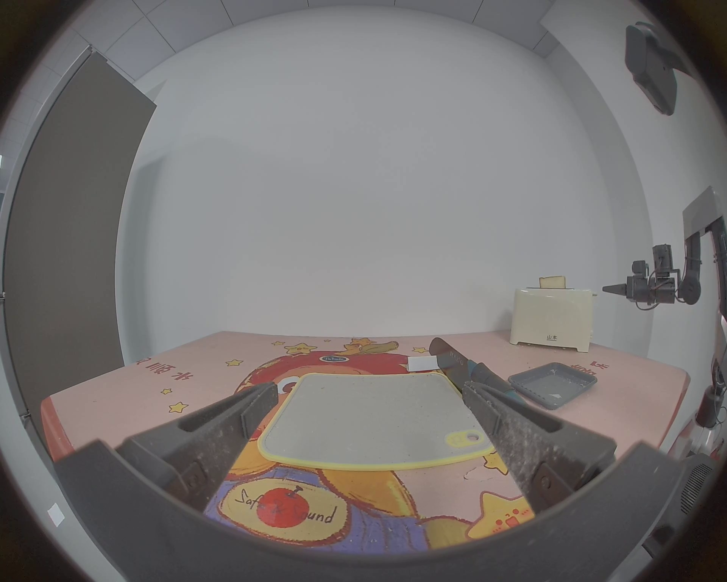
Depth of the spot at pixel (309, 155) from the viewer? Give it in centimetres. It's 58.5 centimetres away.
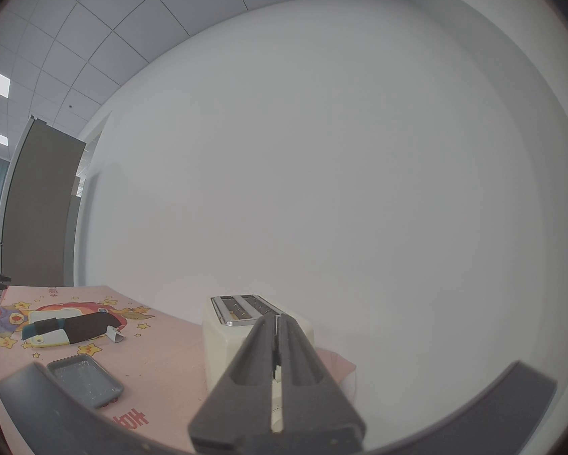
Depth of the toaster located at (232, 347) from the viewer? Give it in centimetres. It's 15.0 centimetres away.
